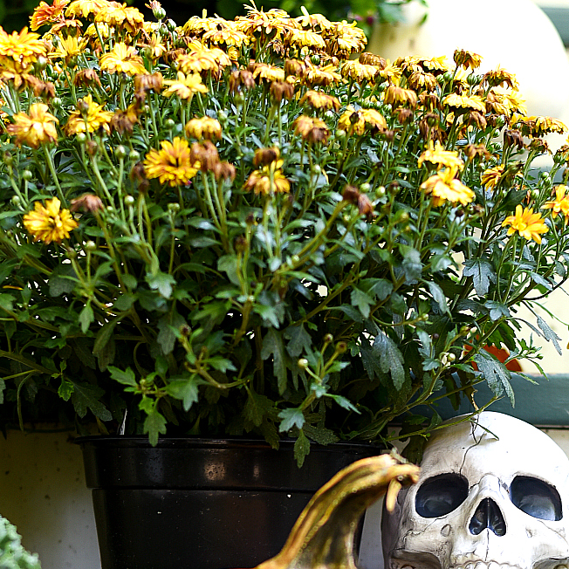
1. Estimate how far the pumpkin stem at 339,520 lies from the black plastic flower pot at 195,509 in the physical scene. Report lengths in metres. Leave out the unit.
0.210
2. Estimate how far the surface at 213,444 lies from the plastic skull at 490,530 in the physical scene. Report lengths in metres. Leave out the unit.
0.230
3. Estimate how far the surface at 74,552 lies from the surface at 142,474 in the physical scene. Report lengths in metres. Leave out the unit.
0.234
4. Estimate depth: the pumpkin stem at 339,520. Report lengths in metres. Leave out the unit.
0.873
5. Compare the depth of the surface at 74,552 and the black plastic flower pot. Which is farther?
surface at 74,552
